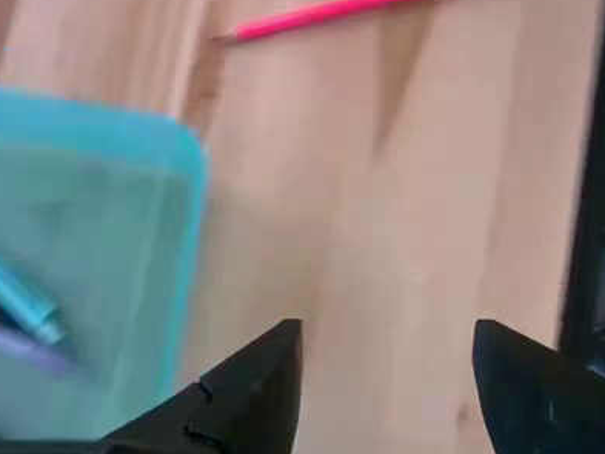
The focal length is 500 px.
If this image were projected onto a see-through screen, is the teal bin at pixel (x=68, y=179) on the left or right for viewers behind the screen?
right
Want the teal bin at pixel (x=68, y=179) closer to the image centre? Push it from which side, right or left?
left
